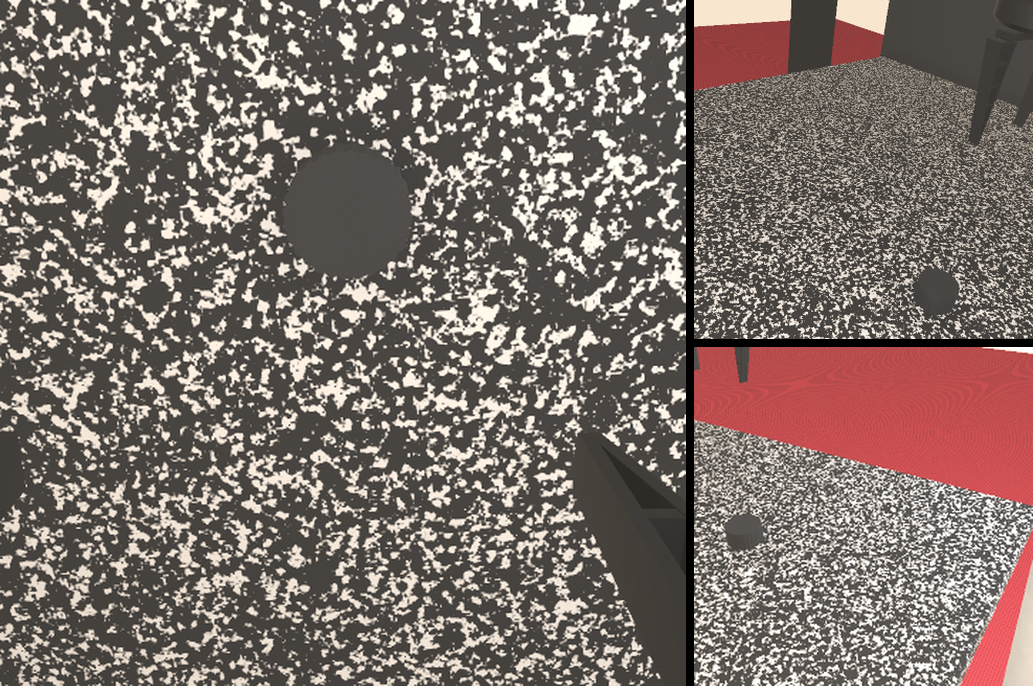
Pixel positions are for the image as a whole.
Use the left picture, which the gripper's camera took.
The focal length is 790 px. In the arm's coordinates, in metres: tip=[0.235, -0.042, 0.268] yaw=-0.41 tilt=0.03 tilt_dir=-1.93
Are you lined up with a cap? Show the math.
Cap: pixel (347, 212)
Spot straight below the gripper: (341, 198)
Offset right in the picture ≈ 0.002 m
Offset up in the picture ≈ -0.006 m
Picture right, in the arm's axes = (cos(yaw), sin(yaw)) = (cos(-0.41), sin(-0.41)) = (0.917, -0.399)
Picture up, in the arm's axes = (-sin(yaw), cos(yaw)) = (0.399, 0.917)
Move = offset right × picture right + offset up × picture up = 0.002 × (0.917, -0.399) + (-0.006) × (0.399, 0.917) = (-0.001, -0.006) m
Target = tip + move = (0.235, -0.042) + (-0.001, -0.006) = (0.234, -0.048) m
Length of the move = √((-0.001)² + (-0.006)²) = 0.006 m
Lined up (within 0.02 m)? 0.006 < 0.02, so yes
